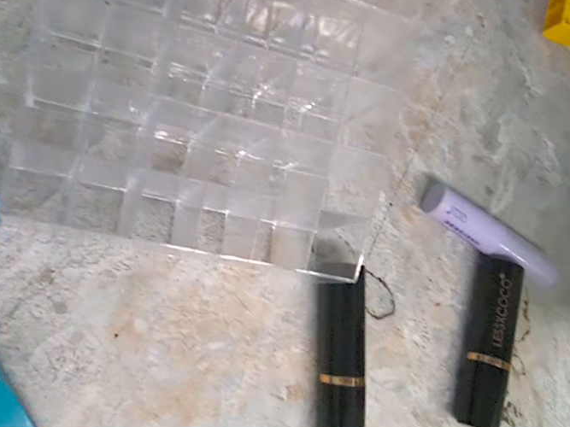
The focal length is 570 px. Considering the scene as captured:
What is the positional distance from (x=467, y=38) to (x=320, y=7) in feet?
0.318

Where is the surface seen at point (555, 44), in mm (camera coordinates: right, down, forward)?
(167, -100, 375)

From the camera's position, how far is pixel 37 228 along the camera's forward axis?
0.761 feet

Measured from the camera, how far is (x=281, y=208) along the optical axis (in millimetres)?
281

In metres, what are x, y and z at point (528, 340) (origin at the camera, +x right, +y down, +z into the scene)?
(0.128, 0.062, 0.336)

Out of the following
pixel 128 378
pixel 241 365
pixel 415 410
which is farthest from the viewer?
pixel 415 410

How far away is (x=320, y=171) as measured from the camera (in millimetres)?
293

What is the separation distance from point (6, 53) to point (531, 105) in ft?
0.969

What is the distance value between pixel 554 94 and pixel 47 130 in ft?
0.979

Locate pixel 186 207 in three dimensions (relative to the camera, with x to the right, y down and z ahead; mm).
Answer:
(-46, -3, 261)

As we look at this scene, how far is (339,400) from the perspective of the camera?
267 mm

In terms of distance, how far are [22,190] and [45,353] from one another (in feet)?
0.208

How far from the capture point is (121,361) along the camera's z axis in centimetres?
24.2

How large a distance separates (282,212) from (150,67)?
0.296 ft

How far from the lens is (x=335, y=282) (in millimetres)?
277

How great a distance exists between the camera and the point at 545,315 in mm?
343

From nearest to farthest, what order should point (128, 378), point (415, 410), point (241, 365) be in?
point (128, 378)
point (241, 365)
point (415, 410)

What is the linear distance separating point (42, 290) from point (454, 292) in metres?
0.207

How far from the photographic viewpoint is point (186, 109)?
0.865 ft

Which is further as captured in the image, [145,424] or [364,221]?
[364,221]

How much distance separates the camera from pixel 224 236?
267 millimetres

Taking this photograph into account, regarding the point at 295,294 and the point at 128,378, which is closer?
the point at 128,378
